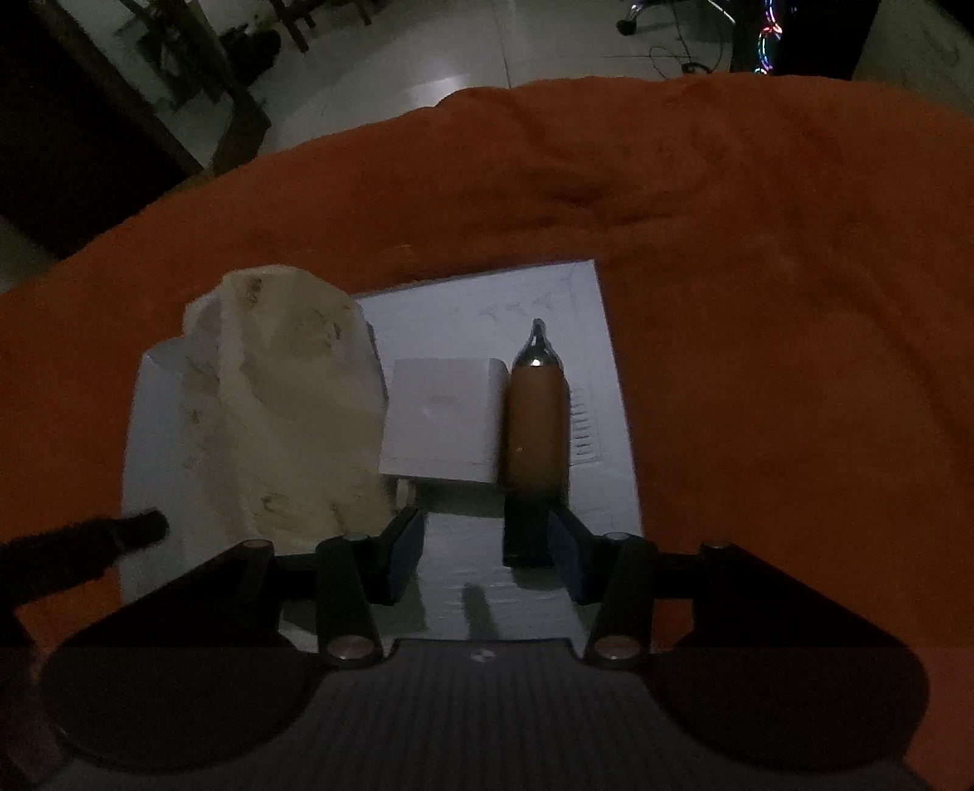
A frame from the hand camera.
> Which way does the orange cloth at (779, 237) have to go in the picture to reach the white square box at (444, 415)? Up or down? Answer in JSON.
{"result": "down"}
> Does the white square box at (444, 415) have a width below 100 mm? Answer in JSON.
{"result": true}
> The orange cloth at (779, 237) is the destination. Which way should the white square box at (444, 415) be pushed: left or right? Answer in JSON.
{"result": "right"}
